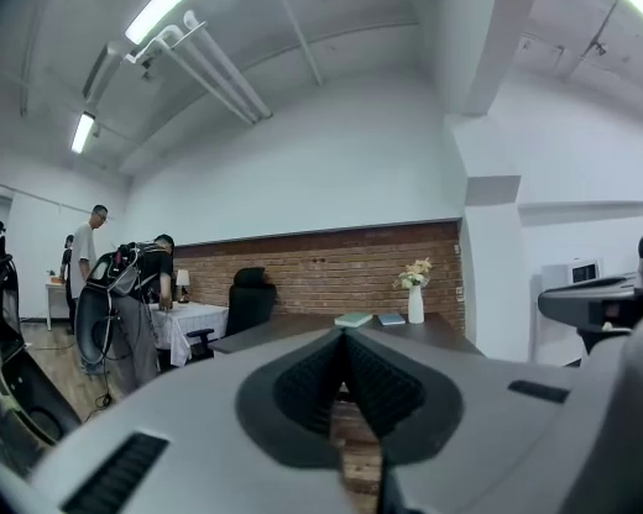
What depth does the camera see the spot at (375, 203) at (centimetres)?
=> The depth is 128.6 centimetres.
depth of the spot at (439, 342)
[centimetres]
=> Around 71.2 centimetres.
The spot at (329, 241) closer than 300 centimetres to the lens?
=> yep
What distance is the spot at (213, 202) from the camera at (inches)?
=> Maybe 72.7 inches.
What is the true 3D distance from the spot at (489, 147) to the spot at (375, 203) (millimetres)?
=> The distance is about 904 millimetres.
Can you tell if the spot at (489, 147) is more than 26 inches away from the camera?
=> yep
